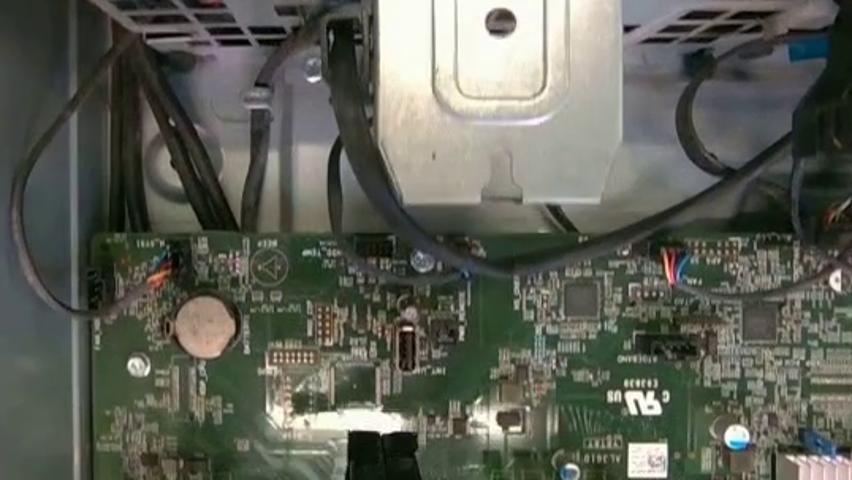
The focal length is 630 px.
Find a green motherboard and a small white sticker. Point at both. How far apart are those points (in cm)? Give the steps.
Green motherboard: at (588, 377), depth: about 20.5 cm
Small white sticker: at (646, 457), depth: about 20.5 cm
Offset across the image: about 3.3 cm
Depth offset = 20.5 - 20.5 = 0.0 cm
Straight-line distance = sqrt(offset across the image^2 + depth offset^2) = sqrt(3.3^2 + 0.0^2) = 3.3 cm
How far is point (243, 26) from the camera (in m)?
0.188
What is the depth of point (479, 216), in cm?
21.5
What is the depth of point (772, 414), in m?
0.203
